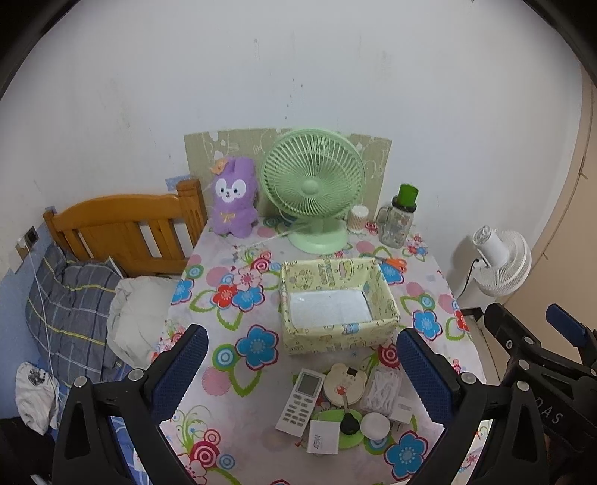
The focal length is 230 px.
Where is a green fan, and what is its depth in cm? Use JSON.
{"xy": [312, 174], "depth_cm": 41.2}
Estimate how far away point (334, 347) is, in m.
0.390
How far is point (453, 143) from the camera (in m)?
0.541
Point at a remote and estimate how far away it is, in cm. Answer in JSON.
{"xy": [297, 411], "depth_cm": 31.0}
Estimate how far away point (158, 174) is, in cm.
59.5
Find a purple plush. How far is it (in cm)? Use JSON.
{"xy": [235, 185], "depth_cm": 57.5}
